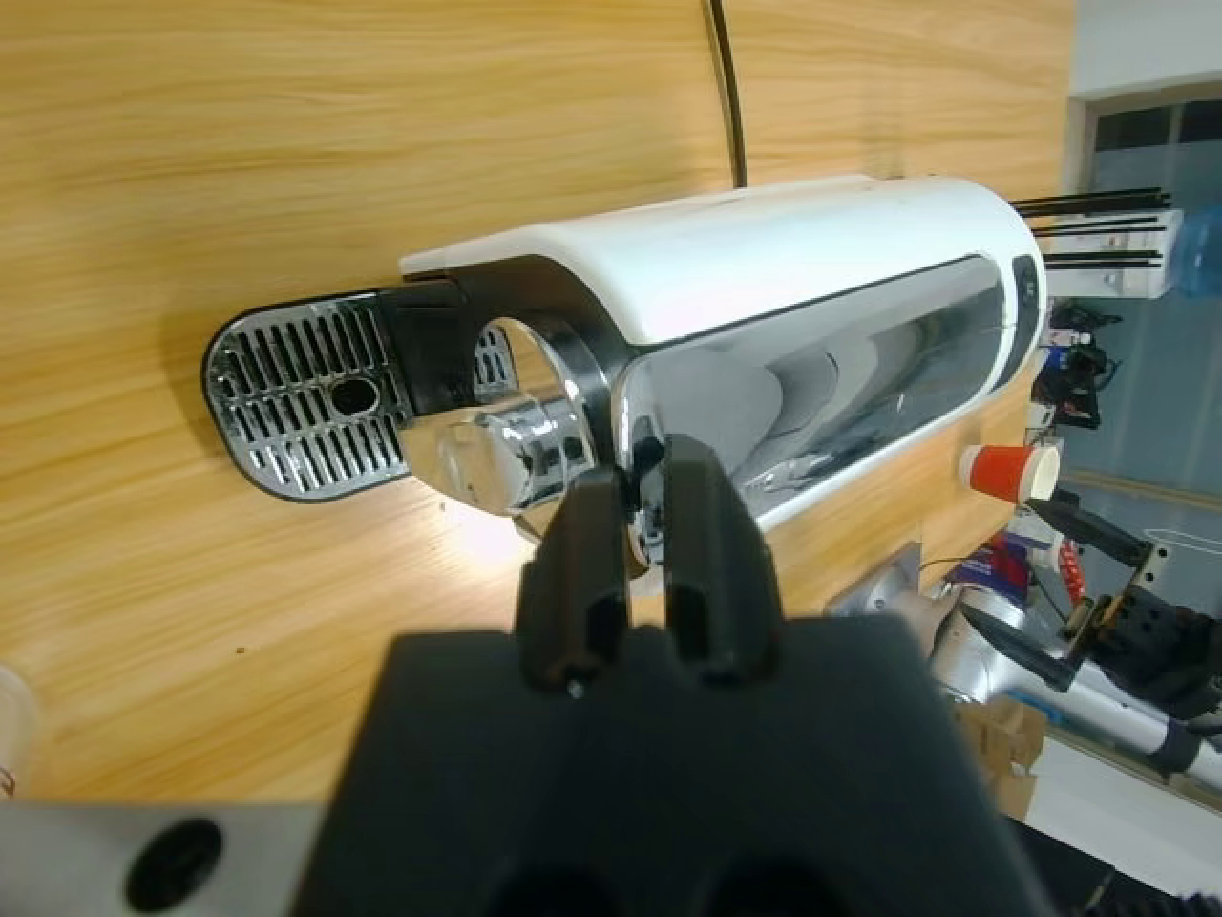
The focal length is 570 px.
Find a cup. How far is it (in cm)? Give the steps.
Pixel: (1007, 472)
Edge pixels: (1009, 447), (1009, 501)
Apparent size = 501 − 447 = 54 px
Actual size ≈ 6.6 cm
Distance = focal length × actual size / apparent size = 570 × 6.6 / 54 = 69.7 cm
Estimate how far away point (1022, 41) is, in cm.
55.9
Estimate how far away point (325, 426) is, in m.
0.248
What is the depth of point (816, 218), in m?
0.156
